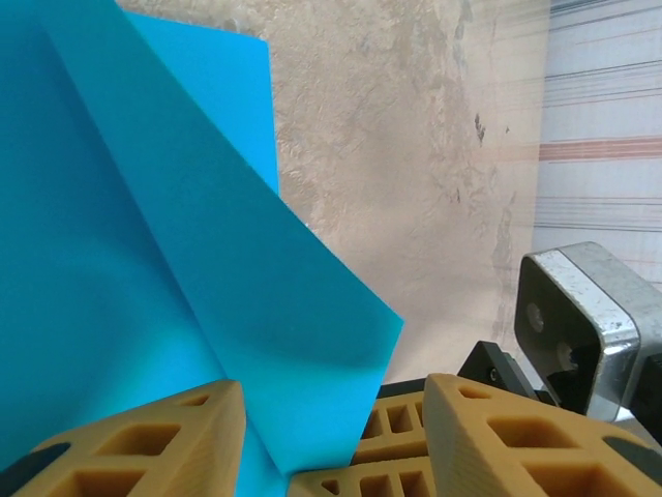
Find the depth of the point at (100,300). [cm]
9.2
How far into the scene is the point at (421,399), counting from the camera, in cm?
15.1
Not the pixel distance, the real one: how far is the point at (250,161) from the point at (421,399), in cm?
10.6
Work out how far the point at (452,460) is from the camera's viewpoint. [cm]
7.5
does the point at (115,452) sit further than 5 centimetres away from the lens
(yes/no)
yes
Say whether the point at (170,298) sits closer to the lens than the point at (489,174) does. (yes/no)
yes
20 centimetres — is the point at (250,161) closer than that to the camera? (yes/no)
yes
